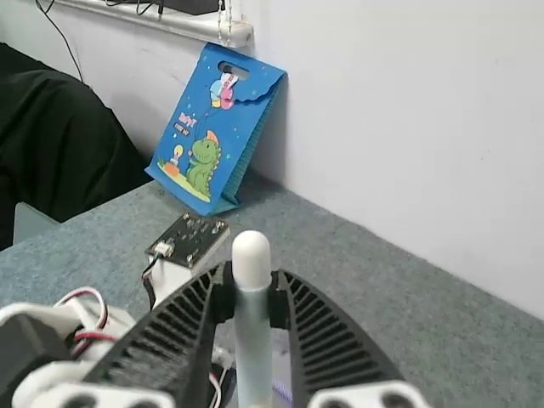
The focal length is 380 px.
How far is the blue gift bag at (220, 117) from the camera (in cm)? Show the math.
Actual size: about 27.4 cm
Opposite edges: (185, 203), (246, 55)
Size in the image = sqrt((246 - 185)^2 + (203 - 55)^2) = 160 px
Distance = focal length * actual size / size in the image = 380 * 27.4 / 160 = 65.1 cm
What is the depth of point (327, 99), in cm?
57.5
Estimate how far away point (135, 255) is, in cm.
57.9
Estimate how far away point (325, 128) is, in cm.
60.2
